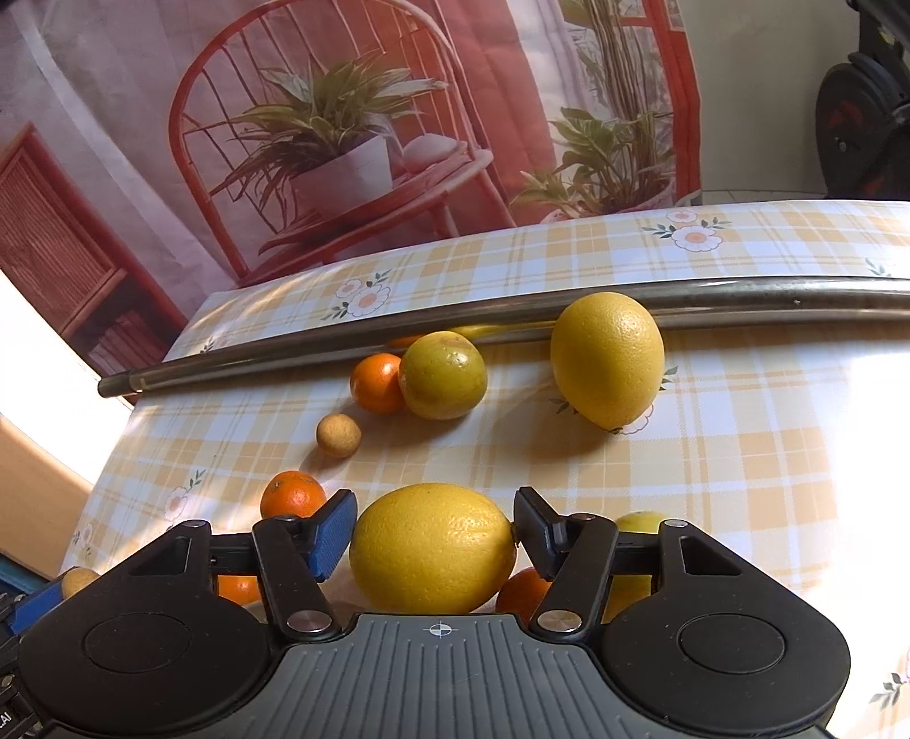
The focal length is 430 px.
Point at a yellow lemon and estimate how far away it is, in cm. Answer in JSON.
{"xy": [604, 345], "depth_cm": 16.9}
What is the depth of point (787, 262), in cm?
20.7
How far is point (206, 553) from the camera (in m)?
0.07
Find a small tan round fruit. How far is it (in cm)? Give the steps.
Location: (339, 435)
Edge pixels: (315, 436), (361, 436)
Span in the image = 361 - 315 = 46 px
Physical span ≈ 2.6 cm
Distance = focal length × physical span / span in the image = 430 × 2.6 / 46 = 24.3 cm
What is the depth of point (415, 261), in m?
0.36
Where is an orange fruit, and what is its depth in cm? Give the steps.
Location: (374, 378)
Edge pixels: (373, 355), (378, 414)
Span in the image = √((378 - 373)² + (414 - 355)²) = 59 px
Physical span ≈ 3.4 cm
Distance = focal length × physical span / span in the image = 430 × 3.4 / 59 = 24.8 cm
